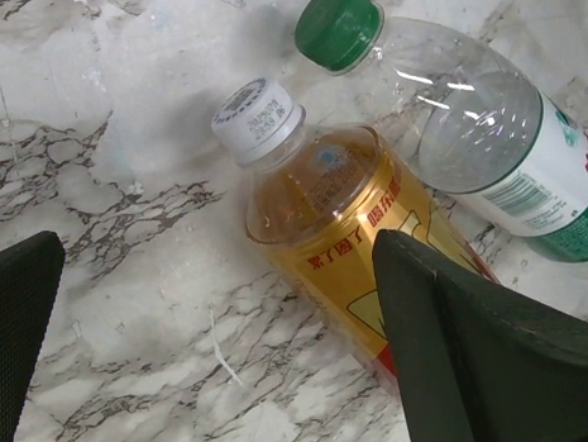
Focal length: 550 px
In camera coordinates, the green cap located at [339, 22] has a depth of 0.20 m.
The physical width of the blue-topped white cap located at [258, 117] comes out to 0.03 m.
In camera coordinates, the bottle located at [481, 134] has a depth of 0.24 m.
